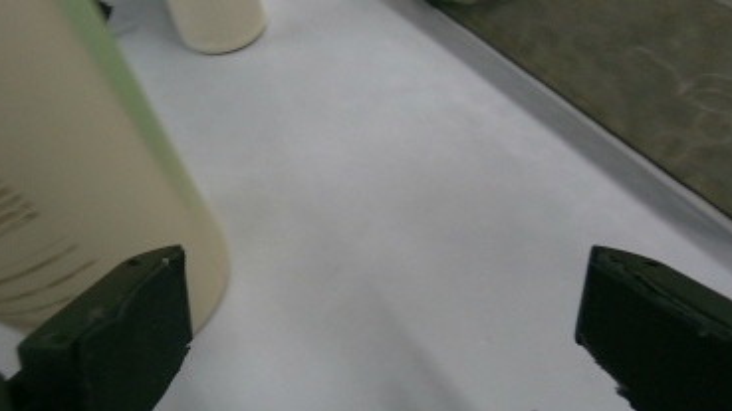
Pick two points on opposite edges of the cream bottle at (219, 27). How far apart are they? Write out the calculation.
Actual span ≈ 5.2 cm
Edges: (177, 27), (264, 27)
Span in pixels = 264 − 177 = 87 px
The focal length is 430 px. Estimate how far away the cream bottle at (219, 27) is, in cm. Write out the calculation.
Distance from the camera = focal length × actual span ÷ span in pixels = 430 × 5.2 ÷ 87 = 25.7 cm
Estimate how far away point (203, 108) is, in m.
0.244
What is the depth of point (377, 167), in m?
0.213
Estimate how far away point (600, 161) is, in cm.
20.5
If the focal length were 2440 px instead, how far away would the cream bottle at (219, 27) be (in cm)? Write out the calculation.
Distance from the camera = focal length × actual span ÷ span in pixels = 2440 × 5.2 ÷ 87 = 145.8 cm
